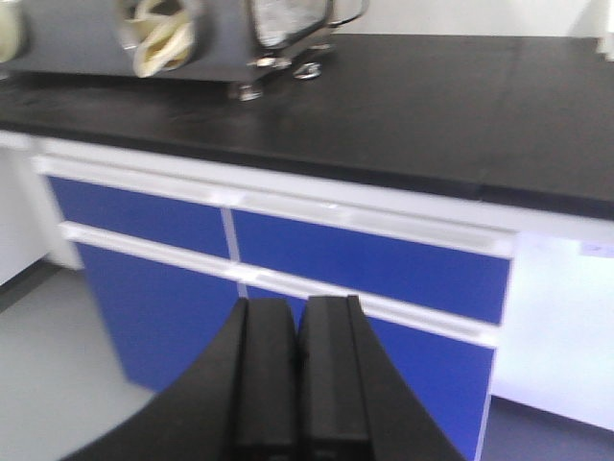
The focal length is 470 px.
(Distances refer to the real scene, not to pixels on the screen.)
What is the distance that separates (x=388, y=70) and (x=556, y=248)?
0.458 meters

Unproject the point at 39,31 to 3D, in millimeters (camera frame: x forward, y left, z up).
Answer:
(902, 484, 337)

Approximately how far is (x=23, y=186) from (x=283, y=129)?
1239 mm

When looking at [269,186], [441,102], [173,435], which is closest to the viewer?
[173,435]

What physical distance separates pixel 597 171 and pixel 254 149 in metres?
0.400

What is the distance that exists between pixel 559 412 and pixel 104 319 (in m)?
1.079

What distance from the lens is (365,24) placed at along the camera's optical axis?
3.966 feet

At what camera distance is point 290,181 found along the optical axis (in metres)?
0.633

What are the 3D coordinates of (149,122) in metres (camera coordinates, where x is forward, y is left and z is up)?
(0.762, 0.235, 0.139)

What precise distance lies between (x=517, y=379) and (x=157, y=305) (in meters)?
0.858

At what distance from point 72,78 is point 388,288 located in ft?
2.641

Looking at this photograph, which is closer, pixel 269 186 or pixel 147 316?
pixel 269 186

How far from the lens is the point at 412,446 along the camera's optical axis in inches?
2.75

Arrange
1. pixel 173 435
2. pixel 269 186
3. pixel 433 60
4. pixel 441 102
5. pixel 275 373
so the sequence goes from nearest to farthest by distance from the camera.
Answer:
pixel 173 435, pixel 275 373, pixel 269 186, pixel 441 102, pixel 433 60

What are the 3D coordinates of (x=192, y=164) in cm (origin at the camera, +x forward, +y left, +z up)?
(70.5, 15.4, 6.7)

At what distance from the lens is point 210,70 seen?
0.786m

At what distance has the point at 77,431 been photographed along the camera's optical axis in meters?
1.175

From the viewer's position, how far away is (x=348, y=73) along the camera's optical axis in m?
0.881

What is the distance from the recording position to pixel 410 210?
57.1 cm

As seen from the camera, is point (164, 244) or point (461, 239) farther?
point (164, 244)

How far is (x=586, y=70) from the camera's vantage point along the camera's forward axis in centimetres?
77.5

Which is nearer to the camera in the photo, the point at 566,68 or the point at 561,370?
the point at 566,68

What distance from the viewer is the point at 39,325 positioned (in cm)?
152.1
